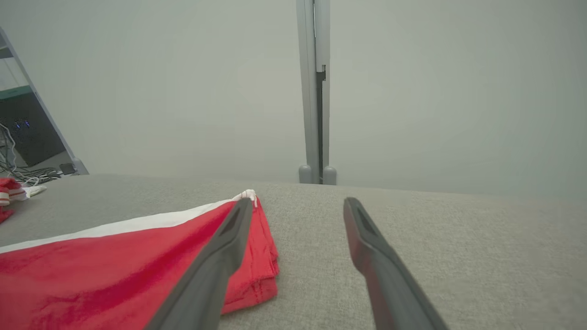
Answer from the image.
Question: From this vantage point, how far off is point <134, 55>? Answer in a sentence.
Answer: The camera depth at point <134, 55> is 62.7 cm.

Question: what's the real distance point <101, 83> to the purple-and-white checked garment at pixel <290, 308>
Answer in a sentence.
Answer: There isn't a purple-and-white checked garment in this view.

